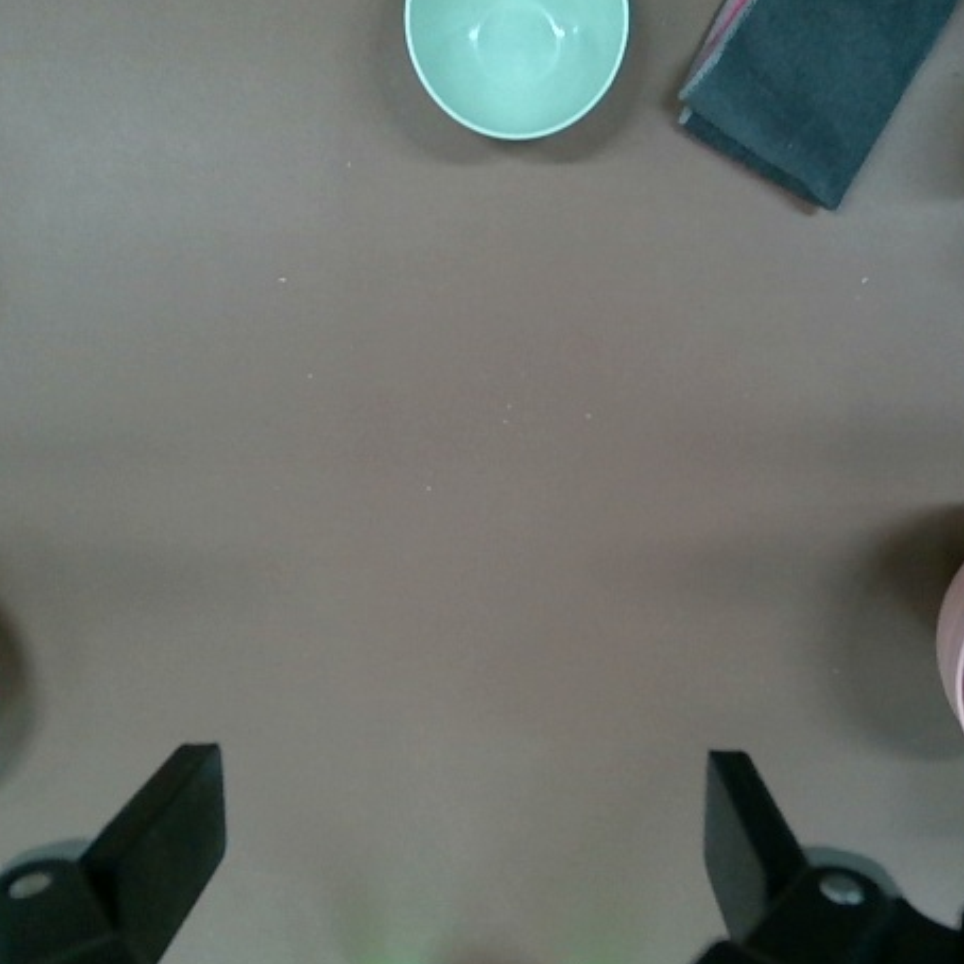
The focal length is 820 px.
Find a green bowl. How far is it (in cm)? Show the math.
Position in the image: (517, 41)
Endpoints: (408, 48), (625, 48)
Apparent size = 625 − 408 = 217 px
Physical size ≈ 11.9 cm
Distance = focal length × physical size ÷ apparent size = 820 × 11.9 ÷ 217 = 45.0 cm
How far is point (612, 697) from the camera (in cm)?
58.8
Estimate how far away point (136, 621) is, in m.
0.57
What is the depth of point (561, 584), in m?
0.56
